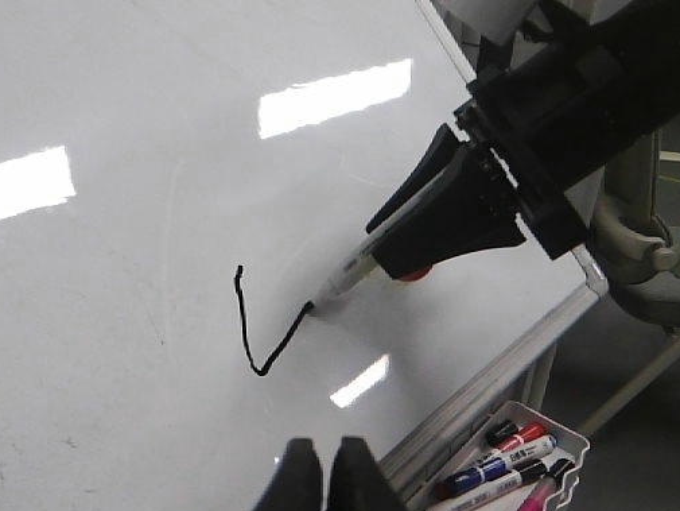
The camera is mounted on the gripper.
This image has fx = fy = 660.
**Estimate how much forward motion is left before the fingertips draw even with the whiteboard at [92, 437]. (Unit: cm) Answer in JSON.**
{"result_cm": 13.2}

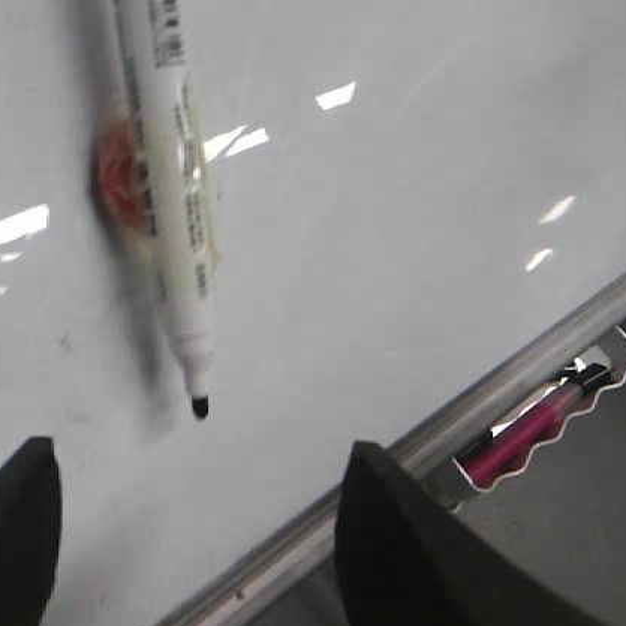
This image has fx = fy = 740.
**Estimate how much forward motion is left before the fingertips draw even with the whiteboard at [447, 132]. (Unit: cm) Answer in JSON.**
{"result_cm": 16.4}

